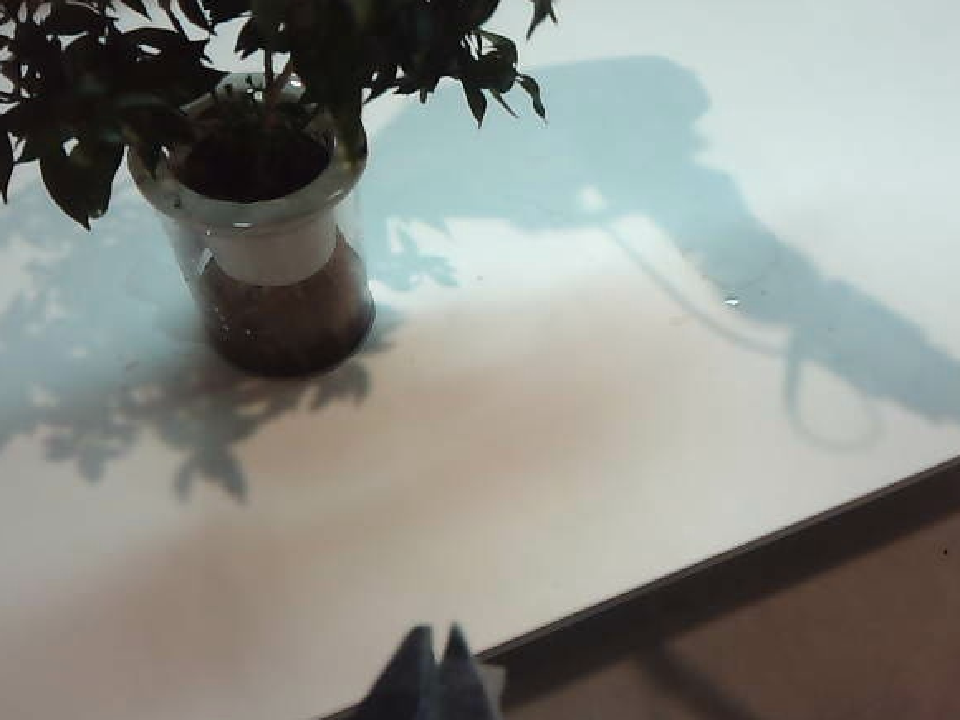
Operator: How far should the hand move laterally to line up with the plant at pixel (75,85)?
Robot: left 131 mm
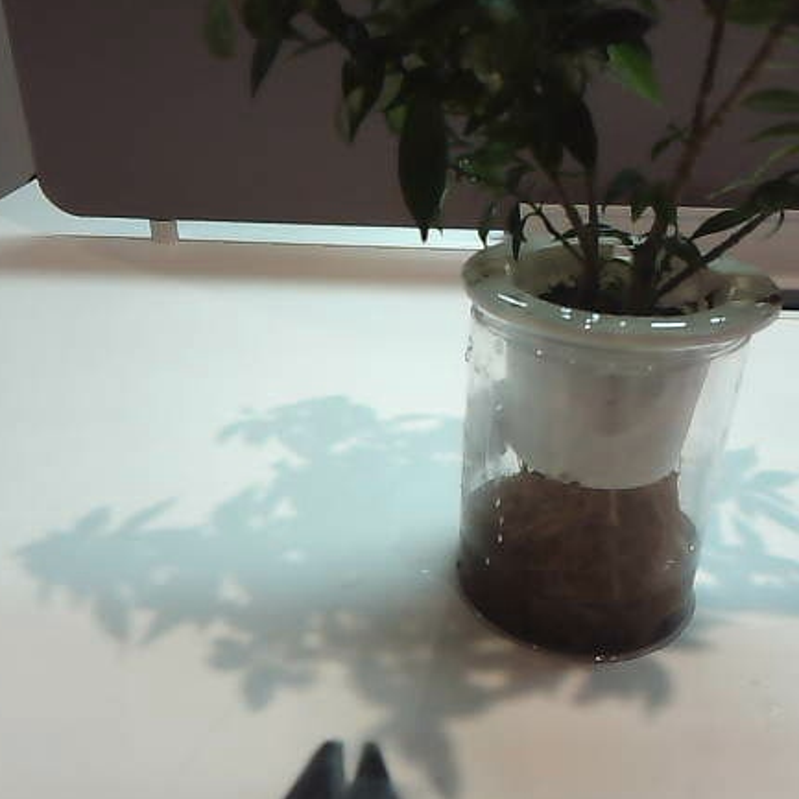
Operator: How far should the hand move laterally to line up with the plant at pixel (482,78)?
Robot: right 20 mm
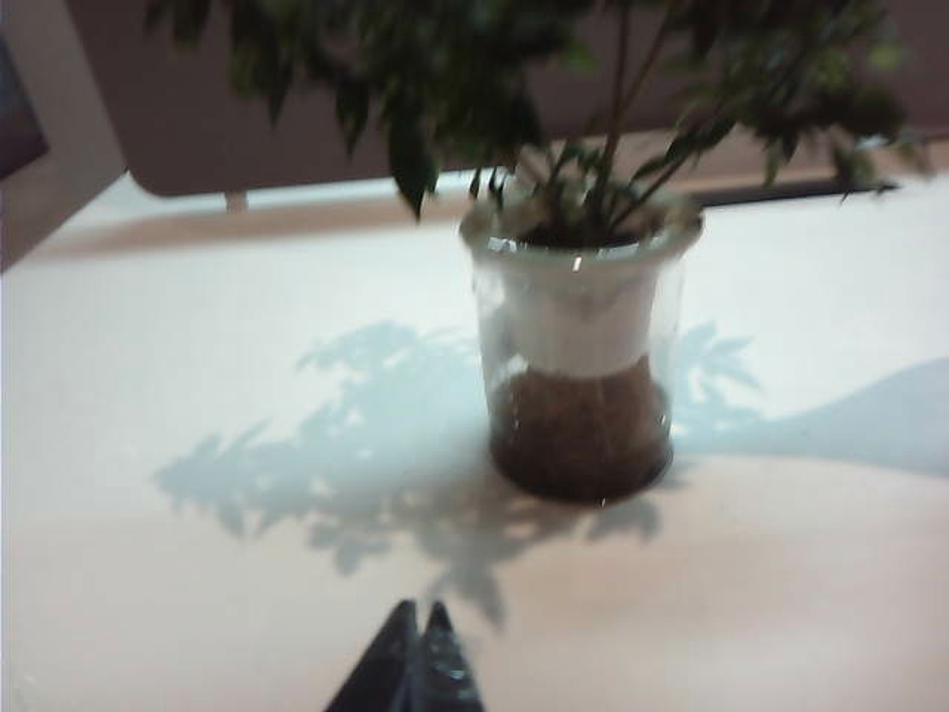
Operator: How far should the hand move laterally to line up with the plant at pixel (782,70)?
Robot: right 125 mm
